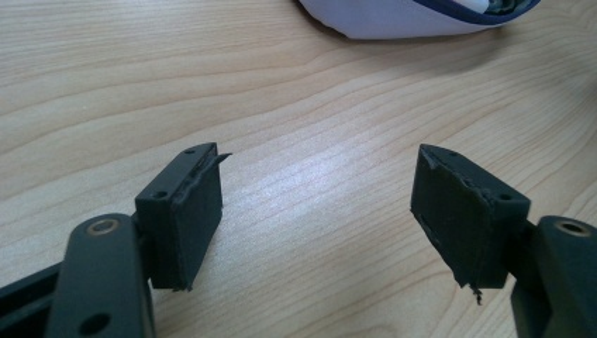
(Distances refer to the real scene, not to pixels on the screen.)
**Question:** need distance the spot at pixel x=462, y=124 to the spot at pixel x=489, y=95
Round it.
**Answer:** 5 centimeters

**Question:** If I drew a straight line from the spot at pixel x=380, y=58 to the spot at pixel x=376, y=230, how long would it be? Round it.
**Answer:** 11 centimeters

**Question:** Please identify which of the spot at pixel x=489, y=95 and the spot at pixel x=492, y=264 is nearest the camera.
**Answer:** the spot at pixel x=492, y=264

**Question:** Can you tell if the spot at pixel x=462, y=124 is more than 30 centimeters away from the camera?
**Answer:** nope

